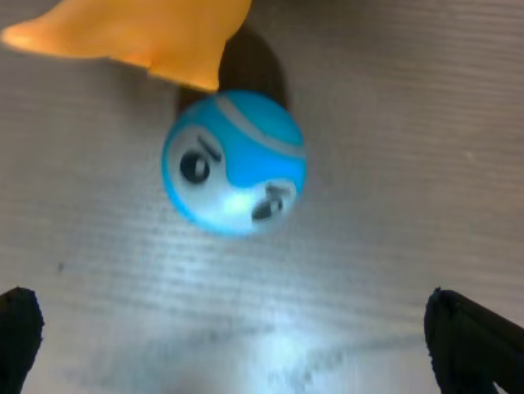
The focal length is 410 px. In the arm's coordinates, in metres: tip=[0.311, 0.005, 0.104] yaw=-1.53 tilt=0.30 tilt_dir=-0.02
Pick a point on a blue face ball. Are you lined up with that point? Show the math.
Blue face ball: pixel (234, 160)
Spot straight below the gripper: (222, 232)
Offset right in the picture ~ 0.004 m
Offset up in the picture ~ 0.029 m
Picture right, in the arm's axes = (cos(yaw), sin(yaw)) = (cos(-1.53), sin(-1.53)) = (0.041, -0.999)
Picture up, in the arm's axes = (-sin(yaw), cos(yaw)) = (0.999, 0.041)
Move = offset right * picture right + offset up * picture up = 0.004 * (0.041, -0.999) + 0.029 * (0.999, 0.041) = (0.029, -0.003) m
Target = tip + move = (0.311, 0.005) + (0.029, -0.003) = (0.340, 0.002) m
Length of the move = sqrt(0.029**2 + (-0.003)**2) = 0.029 m
Lined up (within 0.02 m)? 0.029 >= 0.02, so no
